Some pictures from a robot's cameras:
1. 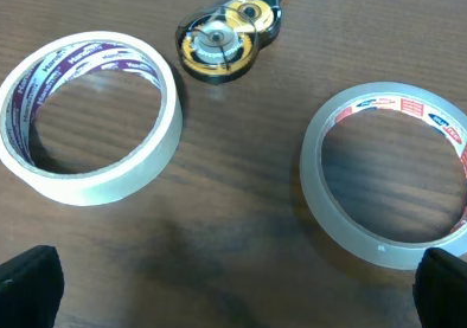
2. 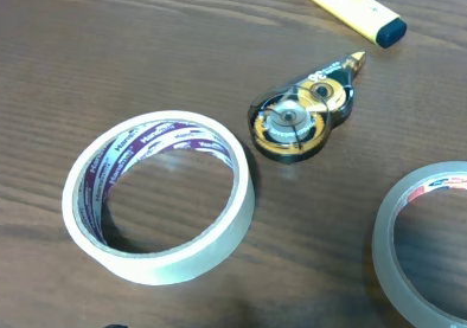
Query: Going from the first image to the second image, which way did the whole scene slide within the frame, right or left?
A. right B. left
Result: A
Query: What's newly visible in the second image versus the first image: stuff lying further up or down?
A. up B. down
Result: A
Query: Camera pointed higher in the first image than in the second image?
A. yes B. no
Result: B
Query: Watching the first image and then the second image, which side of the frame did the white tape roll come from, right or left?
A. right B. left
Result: B
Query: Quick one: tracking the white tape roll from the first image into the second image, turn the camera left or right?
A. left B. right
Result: B
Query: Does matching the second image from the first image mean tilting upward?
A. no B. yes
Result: B
